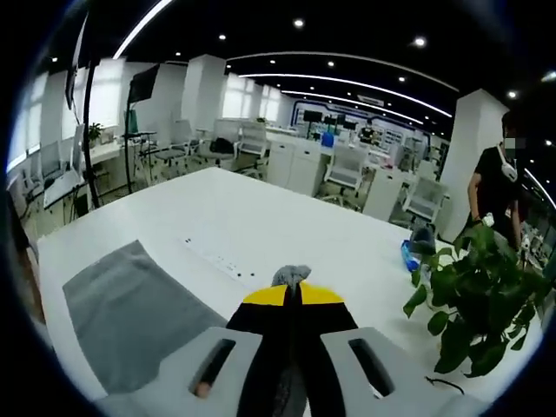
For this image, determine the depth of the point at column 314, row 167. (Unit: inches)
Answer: It's roughly 100.6 in from the lens.
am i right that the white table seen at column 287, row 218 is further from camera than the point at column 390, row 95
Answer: nope
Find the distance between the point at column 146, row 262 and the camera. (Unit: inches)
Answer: Looks like 14.2 in.
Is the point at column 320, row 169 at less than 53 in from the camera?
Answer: nope
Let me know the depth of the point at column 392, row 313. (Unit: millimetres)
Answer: About 349 mm from the camera.
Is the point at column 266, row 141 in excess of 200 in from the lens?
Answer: nope
